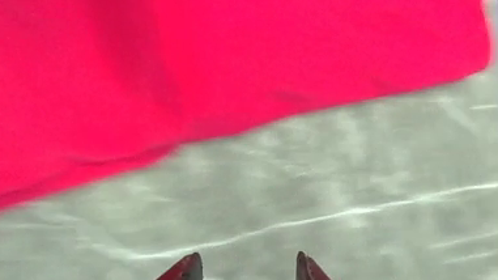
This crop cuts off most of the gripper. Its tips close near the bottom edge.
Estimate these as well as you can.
Can you see if the red cloth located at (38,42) is left of the fingertips?
A) Yes
B) No
Answer: A
Robot, how far forward along the approach axis is the red cloth from your fingertips?
A) 19 centimetres
B) 11 centimetres
C) 7 centimetres
D) 31 centimetres
Answer: B
